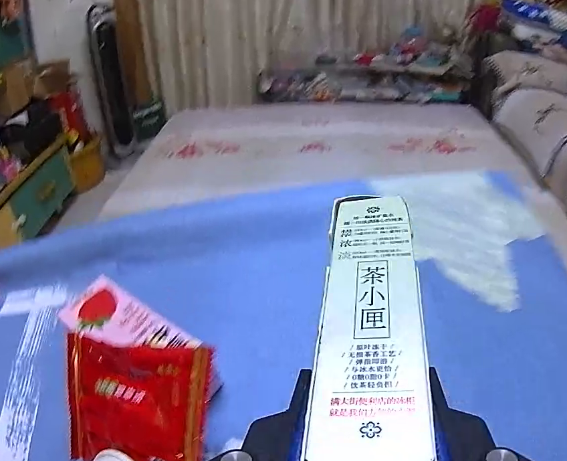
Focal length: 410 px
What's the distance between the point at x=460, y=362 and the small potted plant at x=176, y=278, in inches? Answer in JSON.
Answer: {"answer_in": null}
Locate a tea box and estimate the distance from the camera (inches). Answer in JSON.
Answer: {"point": [374, 352], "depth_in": 4.0}
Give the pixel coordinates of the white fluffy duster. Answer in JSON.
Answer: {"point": null}
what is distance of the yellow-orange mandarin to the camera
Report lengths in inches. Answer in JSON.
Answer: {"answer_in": null}
